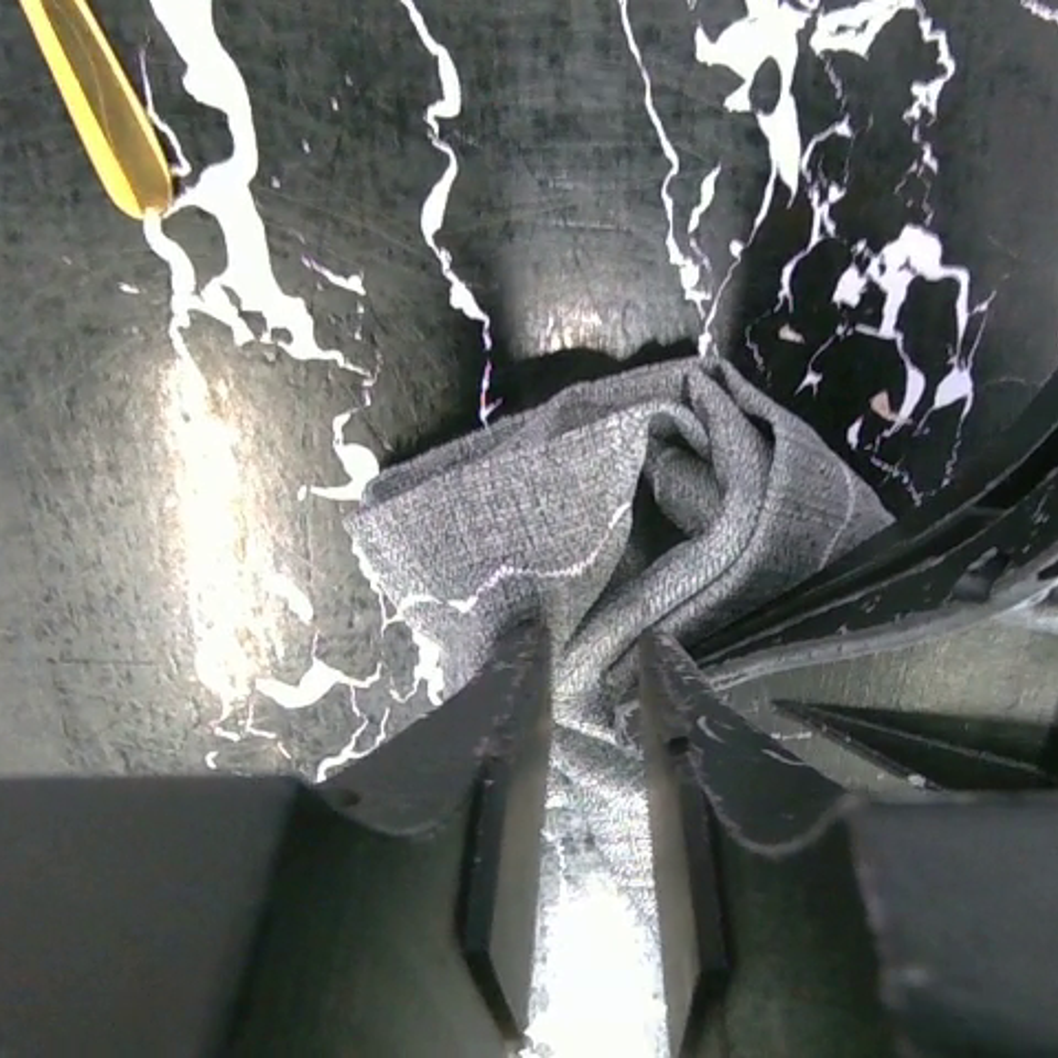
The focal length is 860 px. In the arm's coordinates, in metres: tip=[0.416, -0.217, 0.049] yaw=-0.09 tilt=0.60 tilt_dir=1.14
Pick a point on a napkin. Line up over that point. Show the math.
Napkin: pixel (598, 541)
Spot straight below the gripper: (599, 647)
Error right in the picture ≈ -0.001 m
Error up in the picture ≈ 0.019 m
Picture right, in the arm's axes = (cos(yaw), sin(yaw)) = (cos(-0.09), sin(-0.09)) = (0.996, -0.090)
Picture up, in the arm's axes = (-sin(yaw), cos(yaw)) = (0.090, 0.996)
Move = error right × picture right + error up × picture up = -0.001 × (0.996, -0.090) + 0.019 × (0.090, 0.996) = (0.001, 0.019) m
Goal = tip + move = (0.416, -0.217) + (0.001, 0.019) = (0.417, -0.198) m
Distance to move = √(0.001² + 0.019²) = 0.019 m
Lined up before the move (within 0.02 m)? 0.019 < 0.02, so yes
